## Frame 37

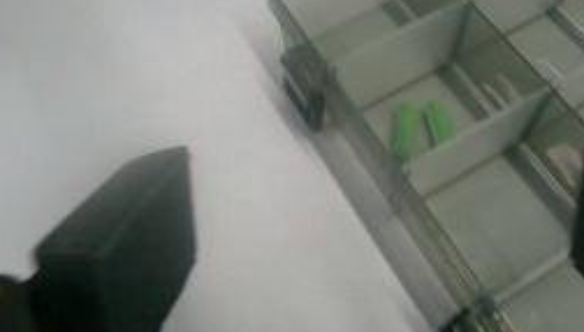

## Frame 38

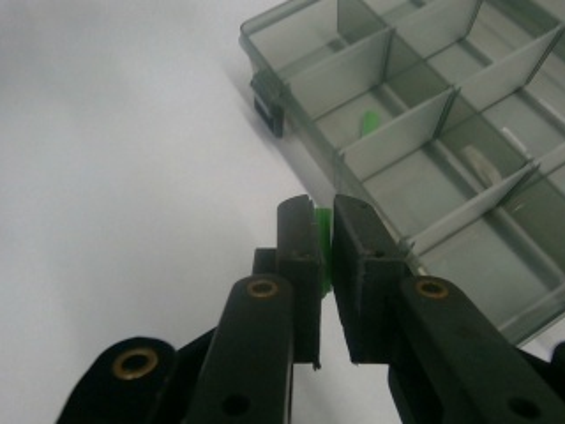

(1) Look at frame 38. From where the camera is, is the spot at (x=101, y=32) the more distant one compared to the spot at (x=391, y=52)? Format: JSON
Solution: {"estimate": true}
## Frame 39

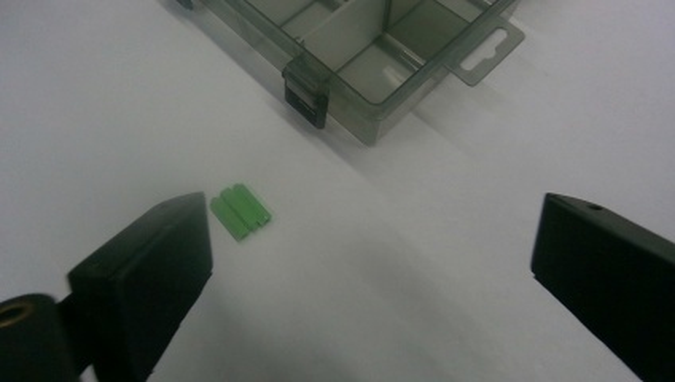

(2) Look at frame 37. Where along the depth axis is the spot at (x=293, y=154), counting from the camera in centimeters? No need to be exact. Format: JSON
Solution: {"estimate_cm": 22}
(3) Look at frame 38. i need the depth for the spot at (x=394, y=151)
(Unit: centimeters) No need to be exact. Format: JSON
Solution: {"estimate_cm": 19}
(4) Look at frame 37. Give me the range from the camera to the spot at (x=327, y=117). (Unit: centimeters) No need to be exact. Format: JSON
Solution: {"estimate_cm": 22}
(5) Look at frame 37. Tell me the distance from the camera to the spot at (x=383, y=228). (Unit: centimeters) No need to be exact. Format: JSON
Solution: {"estimate_cm": 20}
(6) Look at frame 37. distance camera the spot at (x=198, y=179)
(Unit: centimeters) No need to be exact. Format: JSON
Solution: {"estimate_cm": 22}
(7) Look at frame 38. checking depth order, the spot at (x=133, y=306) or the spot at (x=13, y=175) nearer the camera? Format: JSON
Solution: {"estimate": "spot at (x=133, y=306)"}
